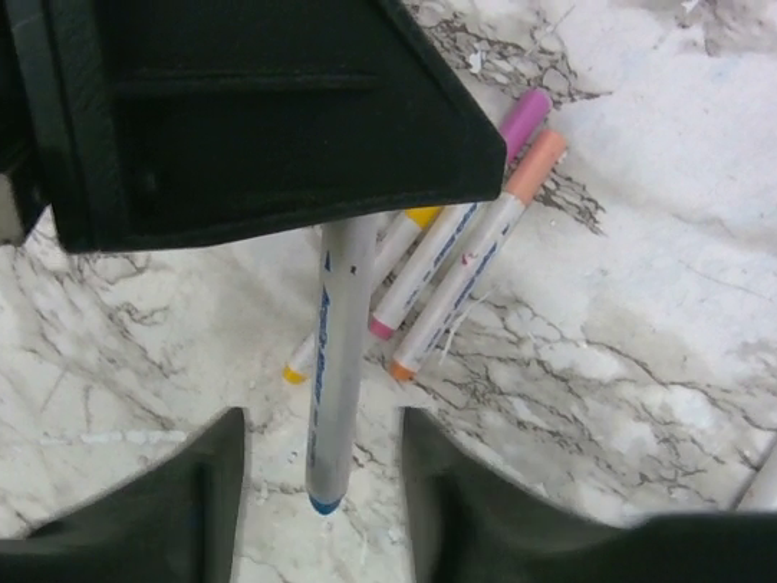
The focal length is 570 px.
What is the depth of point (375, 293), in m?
0.262
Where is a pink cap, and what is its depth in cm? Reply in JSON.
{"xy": [517, 125], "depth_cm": 23.5}
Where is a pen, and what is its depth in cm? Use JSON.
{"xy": [499, 216], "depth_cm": 23.6}
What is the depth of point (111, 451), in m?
0.299
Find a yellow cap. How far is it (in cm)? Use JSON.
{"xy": [422, 218], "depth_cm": 24.9}
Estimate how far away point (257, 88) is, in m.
0.089
